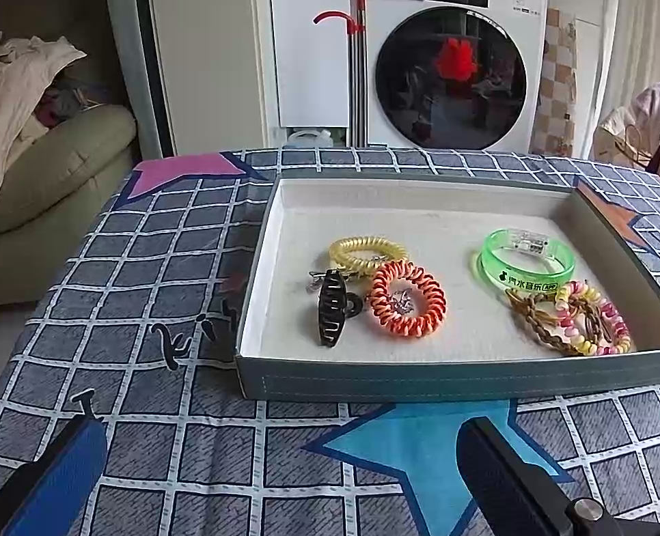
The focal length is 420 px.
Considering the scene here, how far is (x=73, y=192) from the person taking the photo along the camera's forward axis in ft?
2.600

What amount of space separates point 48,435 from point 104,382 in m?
0.050

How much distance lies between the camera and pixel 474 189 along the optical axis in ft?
1.203

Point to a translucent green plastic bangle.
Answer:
[526, 258]

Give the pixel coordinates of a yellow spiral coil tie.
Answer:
[367,251]

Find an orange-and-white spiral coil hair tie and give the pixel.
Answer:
(408, 300)

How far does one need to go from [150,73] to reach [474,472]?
114.5cm

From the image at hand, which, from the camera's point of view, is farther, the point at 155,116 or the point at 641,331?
the point at 155,116

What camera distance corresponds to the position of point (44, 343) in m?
0.244

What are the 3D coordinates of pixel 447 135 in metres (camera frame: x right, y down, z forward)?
(0.391, -0.436, 1.306)

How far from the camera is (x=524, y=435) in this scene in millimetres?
197

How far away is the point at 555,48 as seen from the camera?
114.8cm

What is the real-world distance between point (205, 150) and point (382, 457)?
1.057 m

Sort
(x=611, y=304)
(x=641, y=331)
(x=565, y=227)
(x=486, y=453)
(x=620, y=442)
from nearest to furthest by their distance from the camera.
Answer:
1. (x=486, y=453)
2. (x=620, y=442)
3. (x=641, y=331)
4. (x=611, y=304)
5. (x=565, y=227)

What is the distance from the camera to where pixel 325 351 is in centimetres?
24.1

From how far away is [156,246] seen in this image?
34.0 cm

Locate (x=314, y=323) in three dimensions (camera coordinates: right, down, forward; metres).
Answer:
(-0.009, 0.035, 0.260)

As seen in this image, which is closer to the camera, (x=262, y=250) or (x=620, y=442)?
(x=620, y=442)

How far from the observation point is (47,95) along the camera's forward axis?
860mm

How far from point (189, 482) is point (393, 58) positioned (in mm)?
1269
